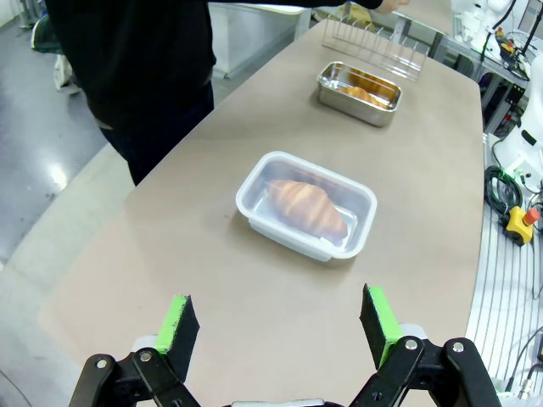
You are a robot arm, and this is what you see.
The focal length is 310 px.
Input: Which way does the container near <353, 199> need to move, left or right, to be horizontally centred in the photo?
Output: left
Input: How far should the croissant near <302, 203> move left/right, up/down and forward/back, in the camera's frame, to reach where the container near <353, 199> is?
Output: right: 8.2 cm / up: 0.7 cm / forward: 1.2 cm
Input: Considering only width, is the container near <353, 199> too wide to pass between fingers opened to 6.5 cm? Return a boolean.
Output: true
